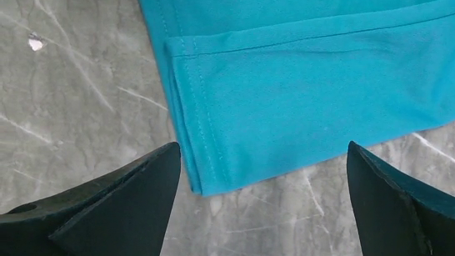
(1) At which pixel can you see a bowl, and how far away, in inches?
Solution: No bowl in view.
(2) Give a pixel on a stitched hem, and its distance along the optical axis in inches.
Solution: (321, 32), 8.2 in
